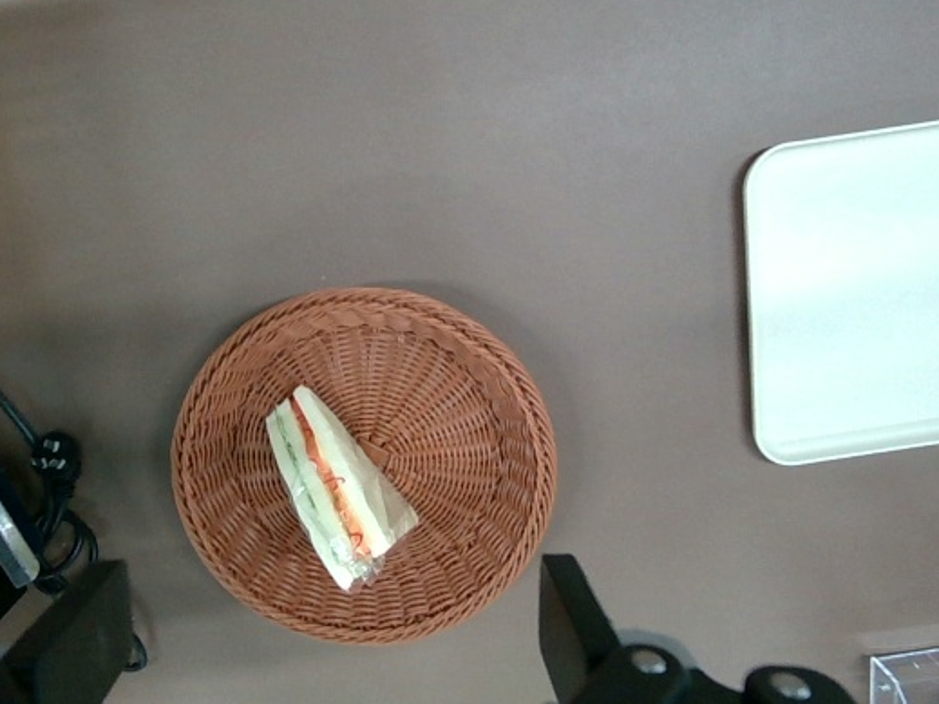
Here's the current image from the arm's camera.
> Is the basket near 478,558 located at the right of the gripper, in this picture? Return a boolean.
True
> Forward gap along the gripper's axis between gripper tips and the basket near 478,558?
Around 38.5cm
